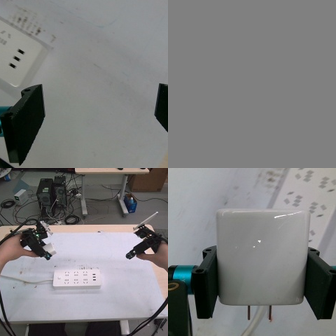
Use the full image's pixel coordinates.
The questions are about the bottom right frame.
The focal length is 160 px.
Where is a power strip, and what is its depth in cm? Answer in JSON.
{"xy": [305, 193], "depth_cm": 24.0}
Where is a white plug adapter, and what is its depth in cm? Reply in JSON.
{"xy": [262, 256], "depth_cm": 8.6}
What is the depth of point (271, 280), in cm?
8.9
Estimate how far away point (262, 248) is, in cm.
8.5
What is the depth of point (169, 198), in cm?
27.7
